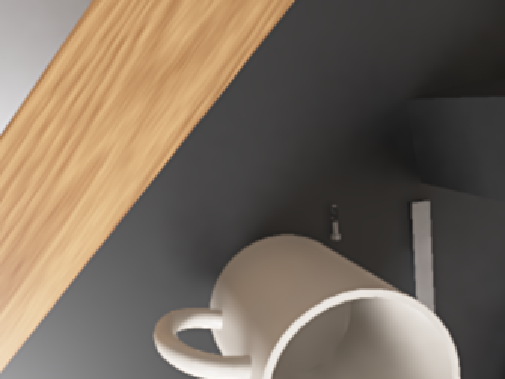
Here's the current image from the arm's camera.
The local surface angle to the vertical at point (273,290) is 0°.
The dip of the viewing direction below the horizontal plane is 74°.
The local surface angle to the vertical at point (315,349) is 90°.
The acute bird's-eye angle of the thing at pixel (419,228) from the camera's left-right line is 84°.
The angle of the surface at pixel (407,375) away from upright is 0°.
